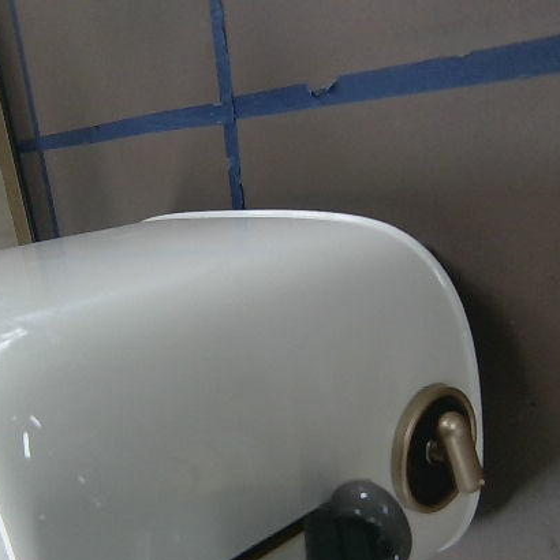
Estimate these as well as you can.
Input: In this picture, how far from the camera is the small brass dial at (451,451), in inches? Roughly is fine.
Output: 7 in
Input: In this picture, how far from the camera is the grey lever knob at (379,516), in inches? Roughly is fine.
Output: 6 in
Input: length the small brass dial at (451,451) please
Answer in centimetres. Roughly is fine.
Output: 4 cm
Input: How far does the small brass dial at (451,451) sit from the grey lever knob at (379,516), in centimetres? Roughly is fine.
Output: 4 cm
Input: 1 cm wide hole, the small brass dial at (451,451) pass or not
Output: no
